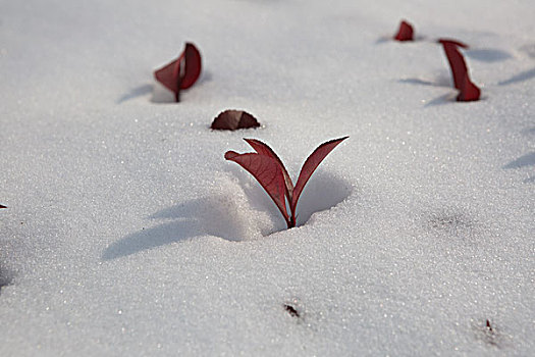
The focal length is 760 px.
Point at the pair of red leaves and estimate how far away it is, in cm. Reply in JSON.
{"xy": [279, 173], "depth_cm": 31.6}
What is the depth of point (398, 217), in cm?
31.9
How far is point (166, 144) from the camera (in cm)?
36.1
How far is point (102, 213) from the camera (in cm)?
32.3
